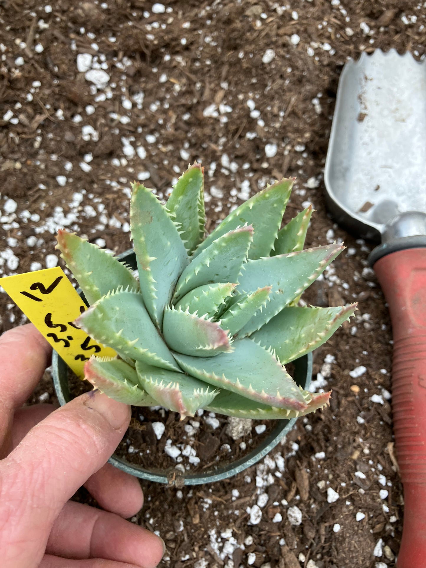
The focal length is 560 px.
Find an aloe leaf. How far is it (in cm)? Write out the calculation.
Position in the image: (155, 250)
Edge pixels: (146, 188), (161, 327)
Span in the image = √((161 − 146)² + (327 − 188)²) = 140 px
Actual span ≈ 4.2 cm
Distance from the camera = focal length × actual span / span in the image = 560 × 4.2 / 140 = 16.8 cm
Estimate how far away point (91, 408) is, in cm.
17.2
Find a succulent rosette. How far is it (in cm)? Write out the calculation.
Position in the image: (207, 304)
Edge pixels: (82, 288), (348, 318)
Span in the image = √((348 − 82)² + (318 − 288)²) = 268 px
Actual span ≈ 8.0 cm
Distance from the camera = focal length × actual span / span in the image = 560 × 8.0 / 268 = 16.7 cm
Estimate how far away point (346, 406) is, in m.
0.243
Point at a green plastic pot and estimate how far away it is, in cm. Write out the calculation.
Position in the image: (218, 469)
Edge pixels: (57, 392), (277, 442)
Span in the image = √((277 − 57)² + (442 − 392)²) = 226 px
Actual span ≈ 8.0 cm
Distance from the camera = focal length × actual span / span in the image = 560 × 8.0 / 226 = 19.8 cm
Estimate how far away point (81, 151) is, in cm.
26.9
